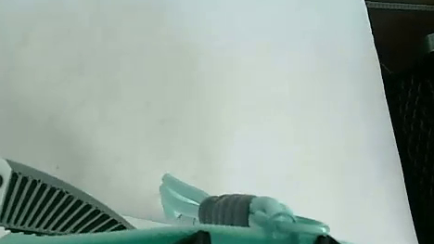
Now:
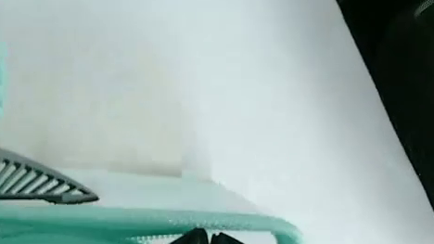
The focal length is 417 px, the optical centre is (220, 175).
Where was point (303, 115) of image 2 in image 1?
[308, 195]
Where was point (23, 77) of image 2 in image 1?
[74, 115]
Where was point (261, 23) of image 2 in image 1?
[287, 108]
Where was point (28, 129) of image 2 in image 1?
[67, 162]
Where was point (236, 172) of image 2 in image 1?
hidden
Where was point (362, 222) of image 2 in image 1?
out of view
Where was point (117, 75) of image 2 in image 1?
[156, 129]
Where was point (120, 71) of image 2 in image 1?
[159, 126]
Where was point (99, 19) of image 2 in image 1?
[152, 77]
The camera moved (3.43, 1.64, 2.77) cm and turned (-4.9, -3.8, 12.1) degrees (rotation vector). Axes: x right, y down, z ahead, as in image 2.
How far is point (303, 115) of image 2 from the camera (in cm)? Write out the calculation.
In image 1: (308, 195)
Lens distortion: small
Without the rotation = (308, 195) rotated by (4.9, 3.8, -12.1) degrees = (336, 137)
Parallax in x = 336 - 303 = 33 px
Pixels from centre = 336 - 220 = 116 px
Depth = (focal length · move right - pixels from centre · move ahead) / parallax = (417 · 3.43 - 116 · 2.77) / 33 = (1430.31 - 321.32) / 33 = 1108.99 / 33 = 33.6 cm
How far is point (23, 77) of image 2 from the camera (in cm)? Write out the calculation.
In image 1: (74, 115)
Lens distortion: small
Without the rotation = (74, 115) rotated by (4.9, 3.8, -12.1) degrees = (90, 109)
Parallax in x = 90 - 23 = 67 px
Pixels from centre = 90 - 220 = -130 px
Depth = (focal length · move right - pixels from centre · move ahead) / parallax = (417 · 3.43 - (-130) · 2.77) / 67 = (1430.31 - (-360.1)) / 67 = 1790.41 / 67 = 26.7 cm
